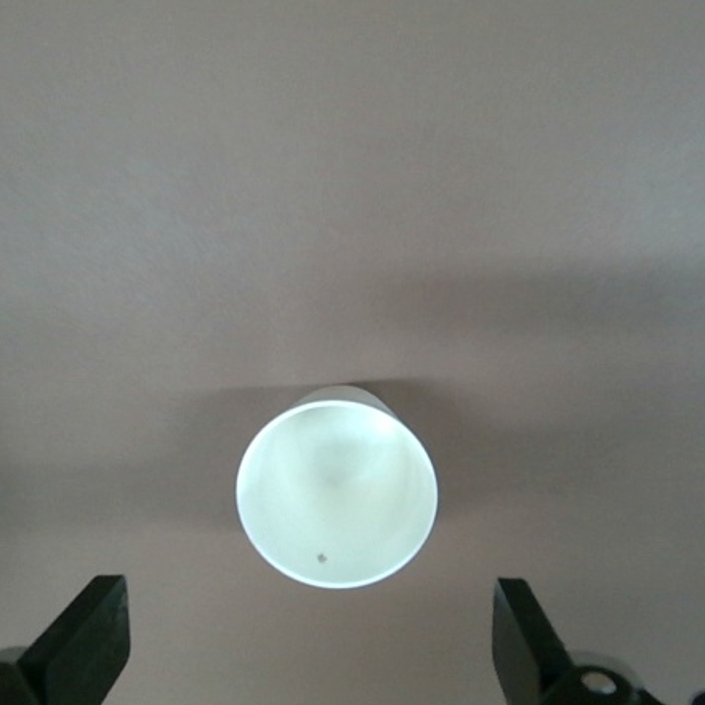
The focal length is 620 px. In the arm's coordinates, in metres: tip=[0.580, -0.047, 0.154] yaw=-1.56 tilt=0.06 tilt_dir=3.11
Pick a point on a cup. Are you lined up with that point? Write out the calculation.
Cup: at (335, 475)
Going straight down, the gripper lands at: (330, 455)
Gap right in the picture ≈ 0.002 m
Gap up in the picture ≈ -0.010 m
Picture right, in the arm's axes = (cos(yaw), sin(yaw)) = (cos(-1.56), sin(-1.56)) = (0.011, -1.000)
Picture up, in the arm's axes = (-sin(yaw), cos(yaw)) = (1.000, 0.011)
Move = gap right × picture right + gap up × picture up = 0.002 × (0.011, -1.000) + (-0.010) × (1.000, 0.011) = (-0.010, -0.002) m
Target = tip + move = (0.580, -0.047) + (-0.010, -0.002) = (0.570, -0.049) m
Distance to move = √((-0.010)² + (-0.002)²) = 0.010 m
Lined up (within 0.02 m)? 0.010 < 0.02, so yes
